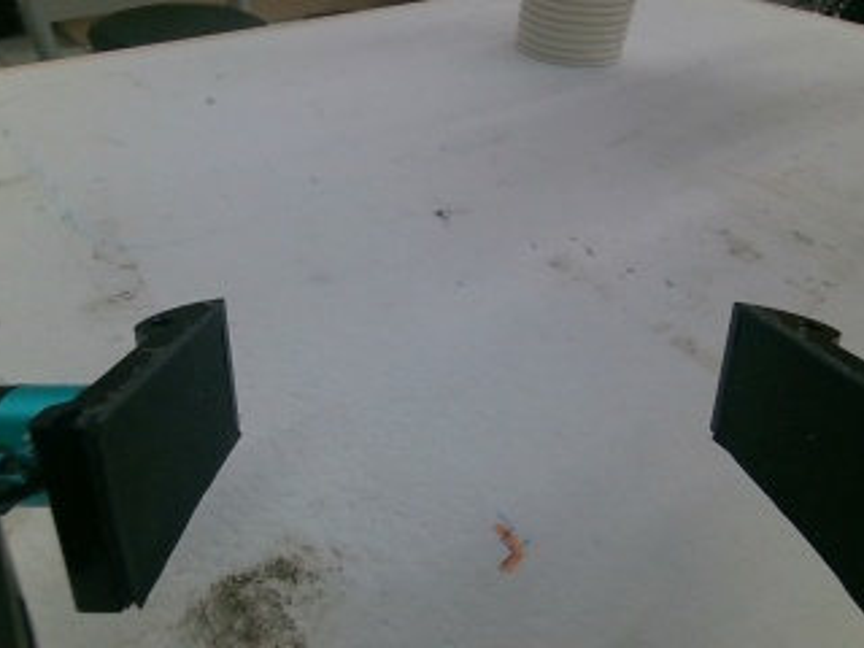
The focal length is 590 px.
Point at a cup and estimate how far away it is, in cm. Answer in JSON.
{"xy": [573, 31], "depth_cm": 36.2}
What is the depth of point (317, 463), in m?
0.145
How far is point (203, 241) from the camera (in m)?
0.212
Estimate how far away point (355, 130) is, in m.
0.290
